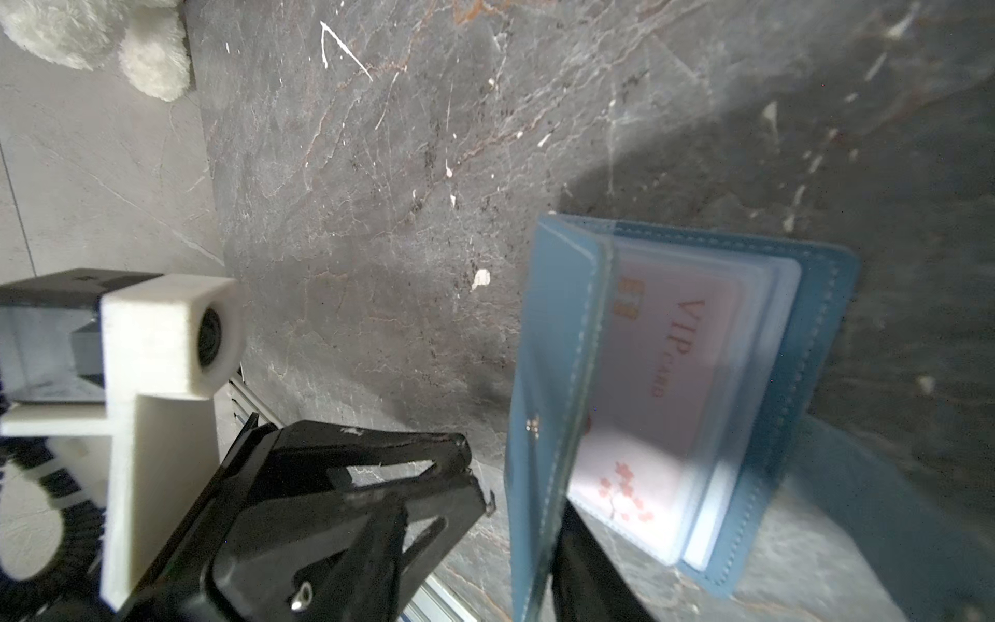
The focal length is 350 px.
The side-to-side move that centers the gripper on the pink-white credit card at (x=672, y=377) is 62 millimetres right.
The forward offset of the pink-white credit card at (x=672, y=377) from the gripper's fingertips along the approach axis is 25 millimetres.
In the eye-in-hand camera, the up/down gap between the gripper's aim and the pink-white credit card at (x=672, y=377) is 23 millimetres up.
